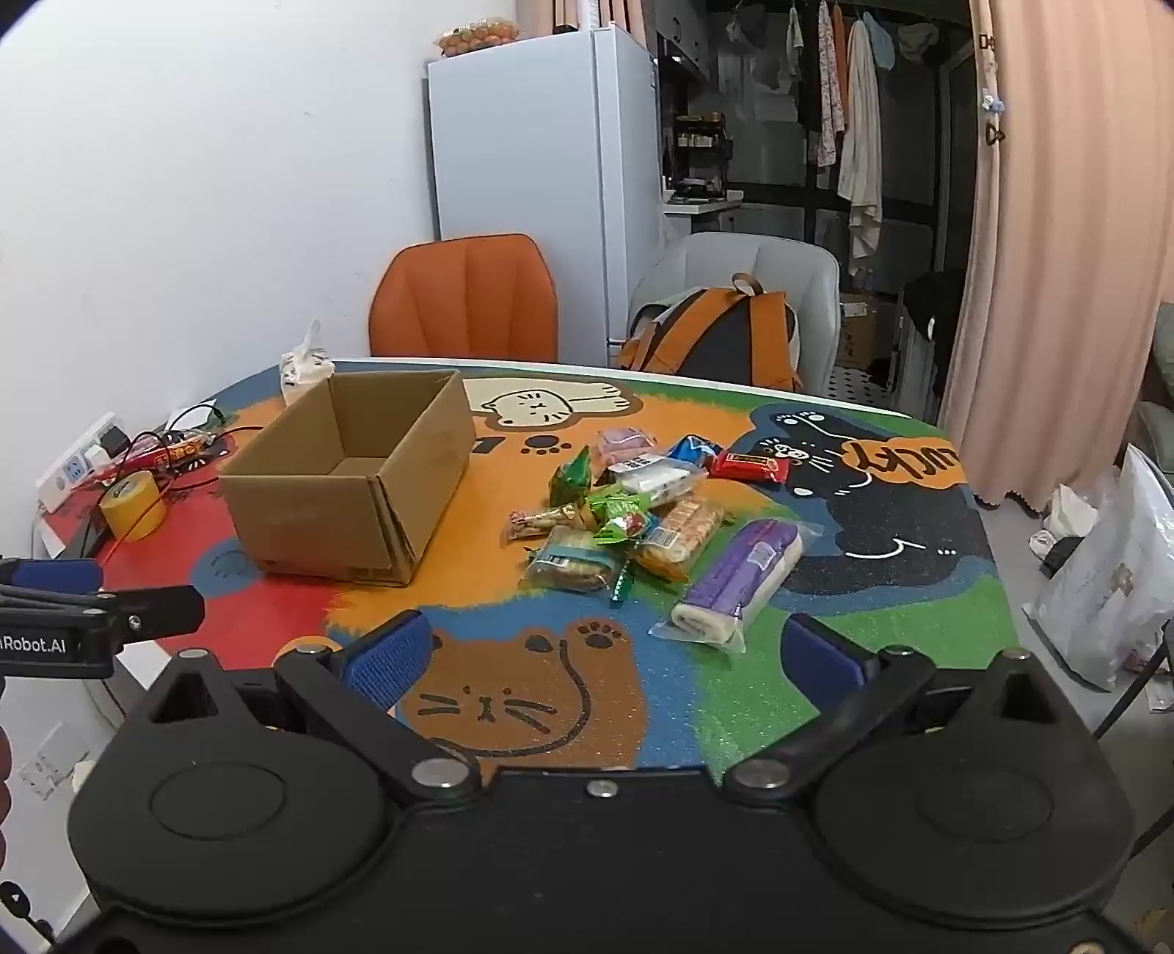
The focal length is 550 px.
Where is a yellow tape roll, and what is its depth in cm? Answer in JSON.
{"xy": [136, 494], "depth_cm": 44.2}
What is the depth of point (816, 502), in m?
0.473
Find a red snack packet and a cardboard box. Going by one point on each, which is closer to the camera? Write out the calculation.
Red snack packet: pixel (731, 465), depth ≈ 50.4 cm
Cardboard box: pixel (344, 488), depth ≈ 34.3 cm
Compare the depths: 34.3 < 50.4
Closer: cardboard box
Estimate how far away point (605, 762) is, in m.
0.270
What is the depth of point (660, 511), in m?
0.456
